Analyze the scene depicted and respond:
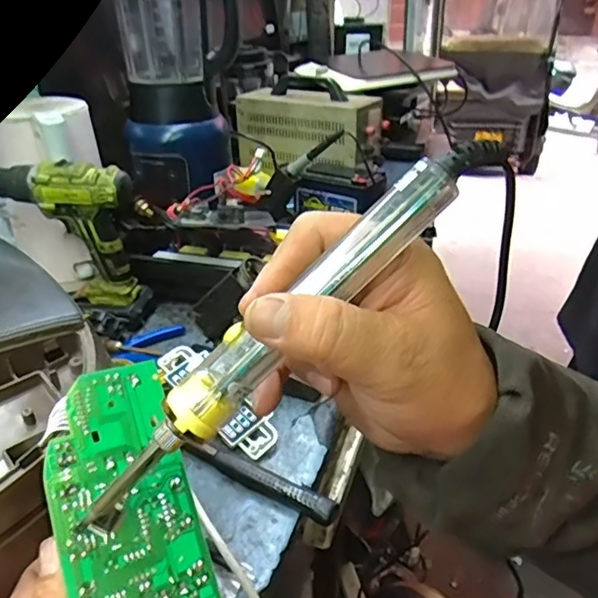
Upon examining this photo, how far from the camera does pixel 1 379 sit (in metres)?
0.300

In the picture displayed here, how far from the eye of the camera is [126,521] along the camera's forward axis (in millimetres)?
258

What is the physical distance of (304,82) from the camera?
4.202 ft

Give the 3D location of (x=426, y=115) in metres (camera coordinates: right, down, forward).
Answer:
(0.350, -0.504, 1.533)

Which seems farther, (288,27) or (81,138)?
(288,27)

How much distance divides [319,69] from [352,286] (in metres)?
1.350

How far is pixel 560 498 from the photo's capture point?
25.5 cm

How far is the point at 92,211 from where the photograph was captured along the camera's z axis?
2.281ft

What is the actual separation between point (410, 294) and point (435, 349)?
0.081 ft

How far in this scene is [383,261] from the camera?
222mm

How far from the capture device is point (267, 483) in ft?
1.660

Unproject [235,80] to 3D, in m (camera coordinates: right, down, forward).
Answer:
(-0.152, -0.524, 1.333)

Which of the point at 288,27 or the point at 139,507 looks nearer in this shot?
the point at 139,507

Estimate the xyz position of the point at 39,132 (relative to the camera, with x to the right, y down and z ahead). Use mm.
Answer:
(-334, -214, 716)

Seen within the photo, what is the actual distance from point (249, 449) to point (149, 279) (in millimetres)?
356

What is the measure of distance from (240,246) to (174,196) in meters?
0.184

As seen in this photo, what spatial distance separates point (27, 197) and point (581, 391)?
0.653 metres

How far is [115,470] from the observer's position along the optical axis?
26.7cm

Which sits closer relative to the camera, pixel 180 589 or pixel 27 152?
pixel 180 589

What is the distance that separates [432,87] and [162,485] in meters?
1.530

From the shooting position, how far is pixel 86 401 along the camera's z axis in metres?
0.275

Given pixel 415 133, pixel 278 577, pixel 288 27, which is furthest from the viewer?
pixel 288 27

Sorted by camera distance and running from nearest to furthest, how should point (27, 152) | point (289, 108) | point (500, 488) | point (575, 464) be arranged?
1. point (500, 488)
2. point (575, 464)
3. point (27, 152)
4. point (289, 108)
